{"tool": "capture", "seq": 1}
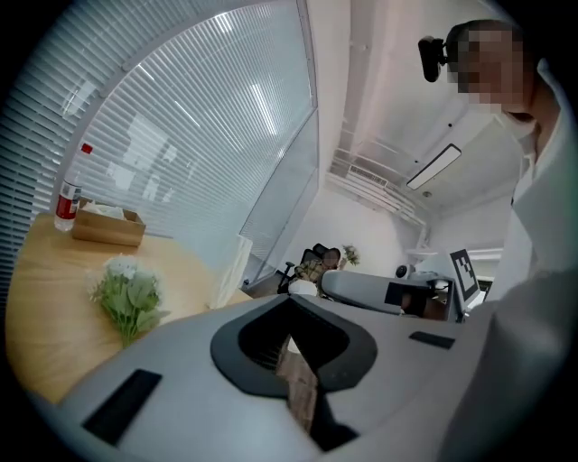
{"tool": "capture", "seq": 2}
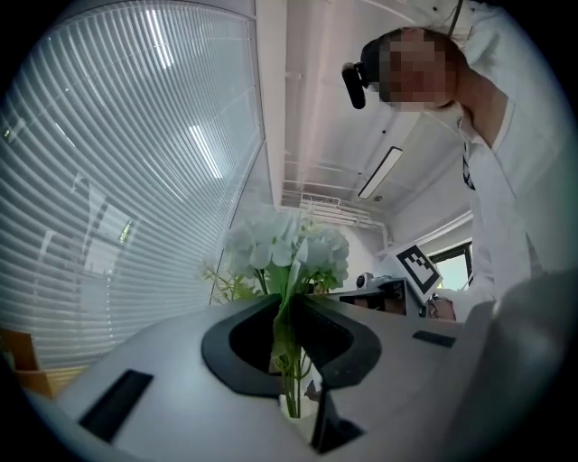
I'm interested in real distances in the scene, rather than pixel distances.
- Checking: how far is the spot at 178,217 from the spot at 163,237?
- 0.10 m
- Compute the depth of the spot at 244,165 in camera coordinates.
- 0.96 m
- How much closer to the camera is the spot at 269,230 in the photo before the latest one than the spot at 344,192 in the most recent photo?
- 1.53 m
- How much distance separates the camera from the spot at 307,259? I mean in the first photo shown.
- 1.88 m
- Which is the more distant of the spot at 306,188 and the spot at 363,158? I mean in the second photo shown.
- the spot at 306,188
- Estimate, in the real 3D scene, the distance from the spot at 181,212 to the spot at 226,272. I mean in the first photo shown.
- 0.50 m
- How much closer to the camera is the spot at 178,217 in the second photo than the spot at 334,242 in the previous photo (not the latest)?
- 2.81 m
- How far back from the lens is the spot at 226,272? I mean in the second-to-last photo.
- 0.30 m
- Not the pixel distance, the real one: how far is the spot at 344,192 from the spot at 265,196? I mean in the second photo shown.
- 2.30 m
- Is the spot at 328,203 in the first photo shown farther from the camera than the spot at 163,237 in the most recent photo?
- yes
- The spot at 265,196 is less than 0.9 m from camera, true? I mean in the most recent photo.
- no
